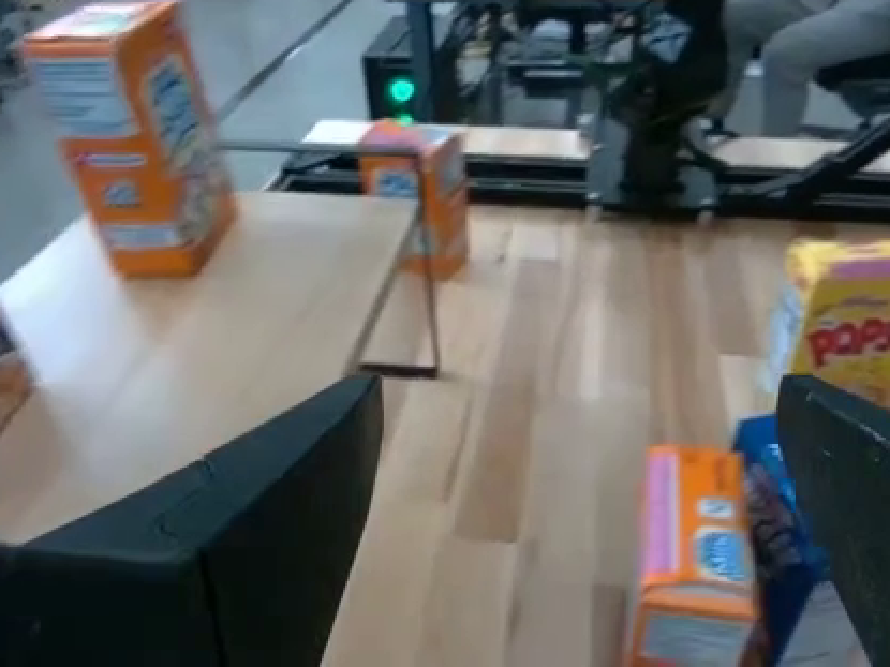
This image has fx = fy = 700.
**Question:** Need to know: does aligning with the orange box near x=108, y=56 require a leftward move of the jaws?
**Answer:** Yes

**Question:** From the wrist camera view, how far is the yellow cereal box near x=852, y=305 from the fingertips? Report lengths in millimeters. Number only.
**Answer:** 354

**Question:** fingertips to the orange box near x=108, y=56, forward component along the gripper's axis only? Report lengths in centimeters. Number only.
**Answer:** 20.6

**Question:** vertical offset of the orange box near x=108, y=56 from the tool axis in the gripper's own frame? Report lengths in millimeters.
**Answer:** 48 up

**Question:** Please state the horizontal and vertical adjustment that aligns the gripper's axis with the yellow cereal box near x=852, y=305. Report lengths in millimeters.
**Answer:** 183 to the right and 96 down

